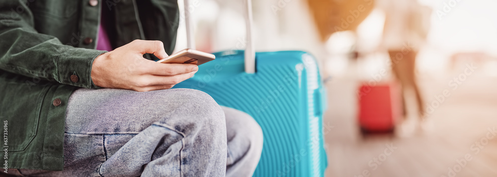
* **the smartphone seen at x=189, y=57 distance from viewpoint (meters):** 0.697
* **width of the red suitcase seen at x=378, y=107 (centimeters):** 38.0
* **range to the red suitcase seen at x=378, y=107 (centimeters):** 298.5
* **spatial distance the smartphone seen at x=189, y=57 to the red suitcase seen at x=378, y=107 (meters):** 2.620
